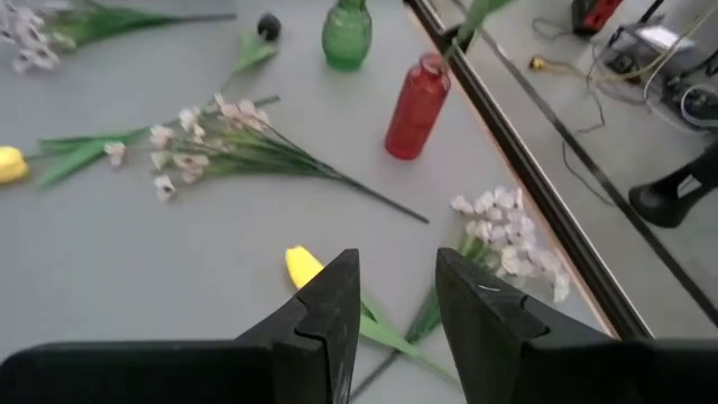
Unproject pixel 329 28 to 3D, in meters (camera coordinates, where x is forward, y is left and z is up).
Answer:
(0.520, 0.049, 0.251)

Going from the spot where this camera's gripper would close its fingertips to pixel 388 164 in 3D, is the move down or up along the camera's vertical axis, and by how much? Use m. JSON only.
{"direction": "up", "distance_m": 0.069}

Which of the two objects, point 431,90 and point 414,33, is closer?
point 431,90

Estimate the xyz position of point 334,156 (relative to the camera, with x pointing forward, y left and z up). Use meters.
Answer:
(0.468, 0.037, 0.060)

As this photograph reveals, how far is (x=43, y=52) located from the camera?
1.462 feet

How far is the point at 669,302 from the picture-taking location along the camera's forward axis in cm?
150.2

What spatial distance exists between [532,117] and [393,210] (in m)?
1.909

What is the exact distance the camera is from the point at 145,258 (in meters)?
0.353

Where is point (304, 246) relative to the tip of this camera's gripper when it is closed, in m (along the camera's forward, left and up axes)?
(0.282, 0.074, -0.028)

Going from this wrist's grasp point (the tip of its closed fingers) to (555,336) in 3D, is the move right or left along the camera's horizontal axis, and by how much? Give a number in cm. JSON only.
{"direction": "right", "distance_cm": 2.1}

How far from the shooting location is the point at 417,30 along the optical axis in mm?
670

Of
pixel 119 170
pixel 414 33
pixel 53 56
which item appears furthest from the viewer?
pixel 414 33

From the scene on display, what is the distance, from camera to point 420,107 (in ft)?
1.353

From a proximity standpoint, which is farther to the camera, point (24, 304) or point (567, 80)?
point (567, 80)

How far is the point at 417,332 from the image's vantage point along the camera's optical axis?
0.358 m

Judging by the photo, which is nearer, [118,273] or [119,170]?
[118,273]

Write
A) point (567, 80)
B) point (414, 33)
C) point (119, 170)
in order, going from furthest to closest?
point (567, 80) > point (414, 33) > point (119, 170)

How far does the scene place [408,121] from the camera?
435 mm

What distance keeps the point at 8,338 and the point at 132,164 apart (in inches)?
7.61

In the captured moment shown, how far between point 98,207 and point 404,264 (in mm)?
327

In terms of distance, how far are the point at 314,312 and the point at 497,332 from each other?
0.035 m

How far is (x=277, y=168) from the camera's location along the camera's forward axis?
1.424 feet

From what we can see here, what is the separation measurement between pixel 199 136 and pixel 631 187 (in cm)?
212.8

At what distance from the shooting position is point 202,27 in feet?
1.840

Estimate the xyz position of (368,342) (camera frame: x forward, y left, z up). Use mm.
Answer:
(347, -5, -134)

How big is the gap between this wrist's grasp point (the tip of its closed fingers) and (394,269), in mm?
292

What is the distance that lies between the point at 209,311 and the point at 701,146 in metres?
2.912
